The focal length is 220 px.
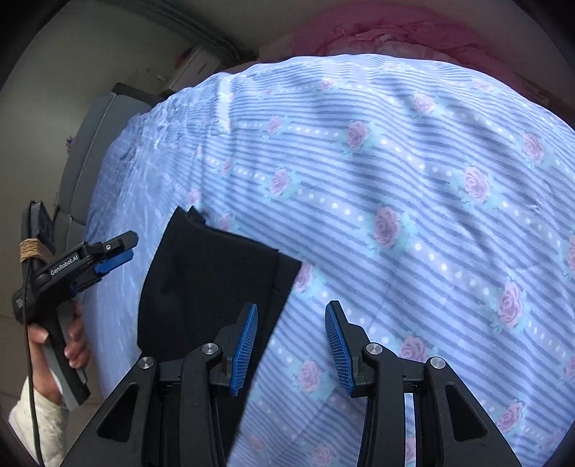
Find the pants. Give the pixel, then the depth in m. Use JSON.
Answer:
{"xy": [208, 283], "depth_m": 0.183}

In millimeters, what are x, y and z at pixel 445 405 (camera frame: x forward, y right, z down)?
(43, 50, 51)

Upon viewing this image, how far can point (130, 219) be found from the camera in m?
0.411

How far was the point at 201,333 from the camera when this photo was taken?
0.181 m

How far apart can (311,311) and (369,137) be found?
0.123 m

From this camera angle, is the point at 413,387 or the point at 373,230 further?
the point at 373,230

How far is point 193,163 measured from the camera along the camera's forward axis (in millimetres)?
264

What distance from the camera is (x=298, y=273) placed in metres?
0.145

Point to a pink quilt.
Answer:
(395, 32)

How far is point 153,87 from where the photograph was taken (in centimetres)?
109.1

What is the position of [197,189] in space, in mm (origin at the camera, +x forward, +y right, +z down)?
(240, -110, -67)

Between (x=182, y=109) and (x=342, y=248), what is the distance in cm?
49.6

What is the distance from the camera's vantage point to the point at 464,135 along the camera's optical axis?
9.4cm

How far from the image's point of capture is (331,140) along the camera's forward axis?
0.149 metres

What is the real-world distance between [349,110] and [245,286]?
15.8 cm

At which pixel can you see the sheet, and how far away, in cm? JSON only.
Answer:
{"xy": [413, 179], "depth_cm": 11.2}

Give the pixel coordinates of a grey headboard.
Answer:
(90, 143)

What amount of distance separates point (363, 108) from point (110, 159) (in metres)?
1.250

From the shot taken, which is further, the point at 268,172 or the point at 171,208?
the point at 171,208

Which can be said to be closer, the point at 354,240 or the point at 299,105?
the point at 354,240

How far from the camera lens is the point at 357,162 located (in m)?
0.134
